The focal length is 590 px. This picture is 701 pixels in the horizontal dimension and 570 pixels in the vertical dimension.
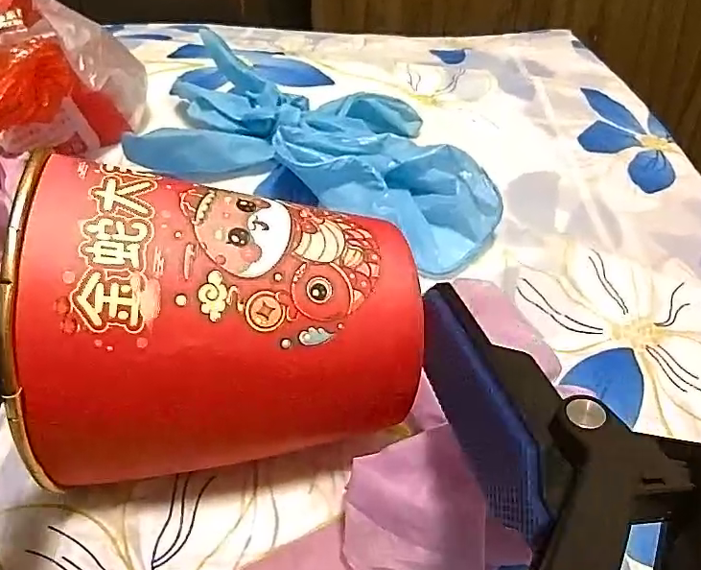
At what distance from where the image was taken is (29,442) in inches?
3.94

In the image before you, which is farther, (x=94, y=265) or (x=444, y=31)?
(x=444, y=31)

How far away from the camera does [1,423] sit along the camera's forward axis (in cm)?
14.3

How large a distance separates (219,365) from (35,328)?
0.034m

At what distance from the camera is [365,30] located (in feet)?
2.613

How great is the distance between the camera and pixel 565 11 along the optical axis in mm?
649

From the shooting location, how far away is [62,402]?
9.8 centimetres

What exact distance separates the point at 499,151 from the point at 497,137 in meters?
0.014

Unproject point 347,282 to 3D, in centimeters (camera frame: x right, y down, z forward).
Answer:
(-0.1, 0.0, 11.7)

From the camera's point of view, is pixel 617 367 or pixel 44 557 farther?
pixel 617 367

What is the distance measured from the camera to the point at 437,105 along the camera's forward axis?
0.310 metres

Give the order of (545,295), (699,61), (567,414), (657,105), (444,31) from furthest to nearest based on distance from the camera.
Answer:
1. (444,31)
2. (657,105)
3. (699,61)
4. (545,295)
5. (567,414)

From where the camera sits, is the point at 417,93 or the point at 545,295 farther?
the point at 417,93

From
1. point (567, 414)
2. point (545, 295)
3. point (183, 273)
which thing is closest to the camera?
point (567, 414)

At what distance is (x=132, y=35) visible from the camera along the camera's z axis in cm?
35.7

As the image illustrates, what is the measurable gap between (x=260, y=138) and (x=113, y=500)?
15.6cm

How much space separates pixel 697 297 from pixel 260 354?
0.187m

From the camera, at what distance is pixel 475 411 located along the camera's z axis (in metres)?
0.099

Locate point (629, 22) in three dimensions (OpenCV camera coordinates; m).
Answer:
(0.367, -0.294, 0.620)

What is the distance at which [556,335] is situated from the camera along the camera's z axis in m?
0.187

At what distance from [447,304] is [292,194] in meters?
0.121

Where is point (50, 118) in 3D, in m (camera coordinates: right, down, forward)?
(-0.109, -0.058, 0.187)

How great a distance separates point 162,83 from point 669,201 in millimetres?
276
